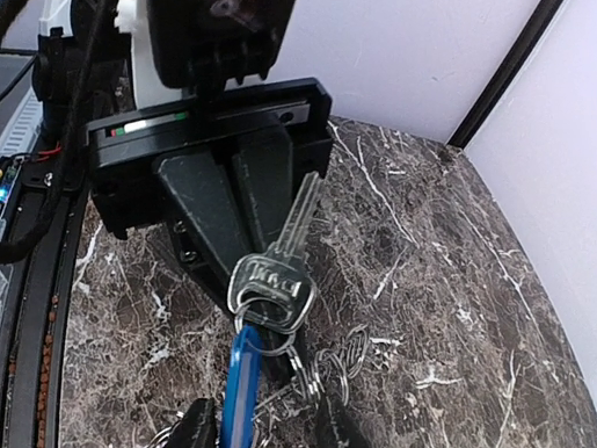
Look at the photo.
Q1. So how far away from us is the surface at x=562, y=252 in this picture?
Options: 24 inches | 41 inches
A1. 24 inches

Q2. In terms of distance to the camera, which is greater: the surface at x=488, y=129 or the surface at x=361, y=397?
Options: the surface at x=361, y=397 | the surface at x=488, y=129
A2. the surface at x=488, y=129

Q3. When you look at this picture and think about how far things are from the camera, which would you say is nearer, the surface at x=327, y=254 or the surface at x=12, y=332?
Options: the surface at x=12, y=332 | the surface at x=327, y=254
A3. the surface at x=12, y=332

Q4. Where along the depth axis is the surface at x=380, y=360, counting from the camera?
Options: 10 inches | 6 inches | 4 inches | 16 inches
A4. 16 inches

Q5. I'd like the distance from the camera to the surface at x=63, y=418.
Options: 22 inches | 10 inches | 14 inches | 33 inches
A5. 10 inches

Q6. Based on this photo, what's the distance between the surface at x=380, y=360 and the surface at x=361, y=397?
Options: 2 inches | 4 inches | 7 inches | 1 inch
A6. 2 inches

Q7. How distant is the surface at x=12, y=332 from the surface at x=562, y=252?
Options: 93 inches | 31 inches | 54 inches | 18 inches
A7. 31 inches

